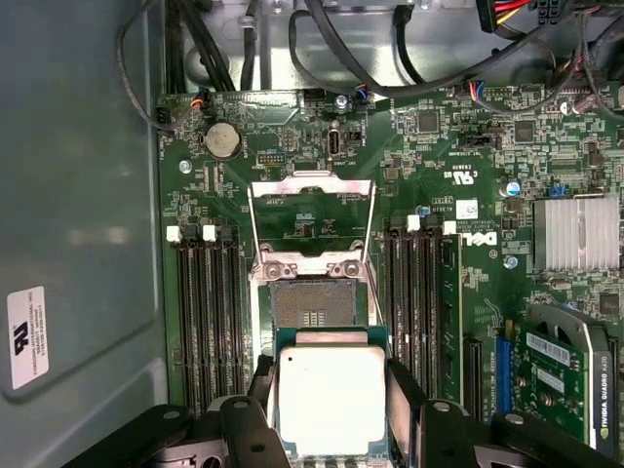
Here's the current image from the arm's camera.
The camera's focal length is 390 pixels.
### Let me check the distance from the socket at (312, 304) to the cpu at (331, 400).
about 8.9 cm

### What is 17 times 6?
17 times 6 is 102.

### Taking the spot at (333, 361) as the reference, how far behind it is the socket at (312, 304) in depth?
about 8.5 cm

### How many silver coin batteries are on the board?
Just one

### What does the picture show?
A black gripper holds a processor over the open socket of a green Dell motherboard, with memory slots on both sides and an NVIDIA Quadro card at the lower right.

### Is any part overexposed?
Yes, the top of the held processor is washed out to bright white.

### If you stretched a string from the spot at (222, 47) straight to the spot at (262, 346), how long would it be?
about 19.1 cm

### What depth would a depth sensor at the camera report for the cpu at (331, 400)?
about 14.8 cm

